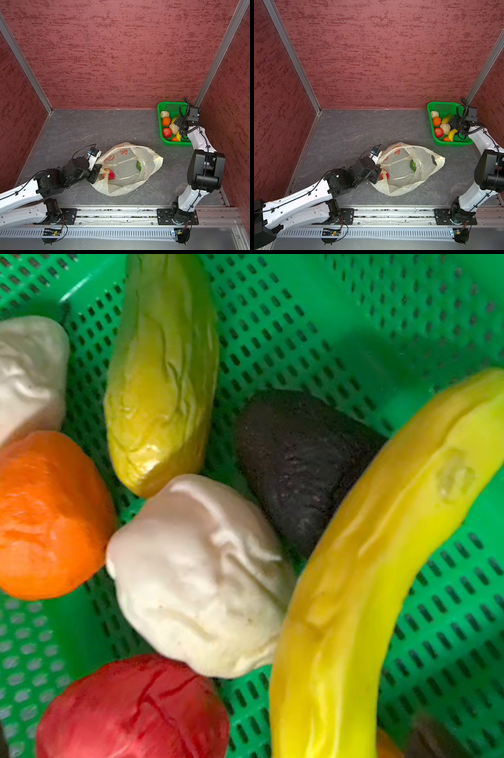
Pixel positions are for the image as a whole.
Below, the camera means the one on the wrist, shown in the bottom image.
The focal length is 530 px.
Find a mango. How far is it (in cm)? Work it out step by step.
Pixel: (161, 360)
Opposite edges: (114, 351), (218, 368)
Apparent size = √((218 - 114)² + (368 - 351)²) = 105 px
True size ≈ 4.8 cm
Depth = focal length × true size / apparent size = 530 × 4.8 / 105 = 24.2 cm
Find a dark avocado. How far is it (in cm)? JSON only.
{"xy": [297, 460], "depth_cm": 19.9}
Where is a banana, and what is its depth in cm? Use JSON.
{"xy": [368, 628], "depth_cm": 15.1}
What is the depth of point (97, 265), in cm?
31.1
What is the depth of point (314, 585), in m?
0.16
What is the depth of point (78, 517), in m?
0.22
